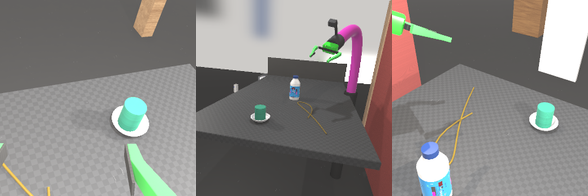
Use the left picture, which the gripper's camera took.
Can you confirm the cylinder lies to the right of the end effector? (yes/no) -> Yes
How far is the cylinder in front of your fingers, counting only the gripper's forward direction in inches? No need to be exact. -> 11 inches
